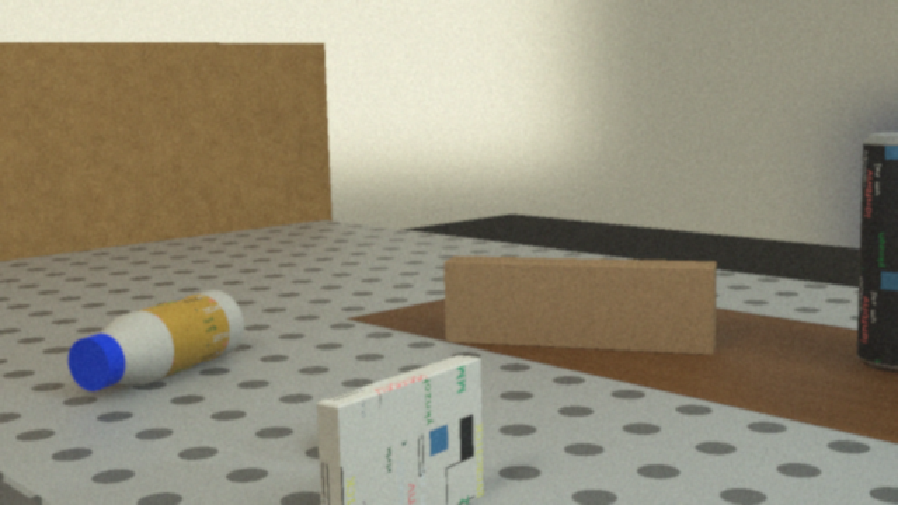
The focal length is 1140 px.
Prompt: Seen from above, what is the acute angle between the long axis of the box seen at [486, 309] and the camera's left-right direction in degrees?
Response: about 17 degrees

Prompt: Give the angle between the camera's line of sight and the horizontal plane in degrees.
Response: about 9 degrees

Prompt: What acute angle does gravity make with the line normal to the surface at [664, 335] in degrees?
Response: about 90 degrees

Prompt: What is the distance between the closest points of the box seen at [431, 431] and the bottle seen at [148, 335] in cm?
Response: about 23.9 cm

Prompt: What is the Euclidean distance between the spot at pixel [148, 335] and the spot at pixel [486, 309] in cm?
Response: about 21.5 cm

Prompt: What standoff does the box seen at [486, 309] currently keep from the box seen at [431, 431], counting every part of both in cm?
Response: about 25.6 cm

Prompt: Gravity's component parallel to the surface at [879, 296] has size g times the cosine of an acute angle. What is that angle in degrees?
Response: about 0 degrees

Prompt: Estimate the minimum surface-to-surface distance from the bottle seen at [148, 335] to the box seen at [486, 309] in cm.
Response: about 13.0 cm

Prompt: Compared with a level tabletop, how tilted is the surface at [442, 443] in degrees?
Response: about 90 degrees

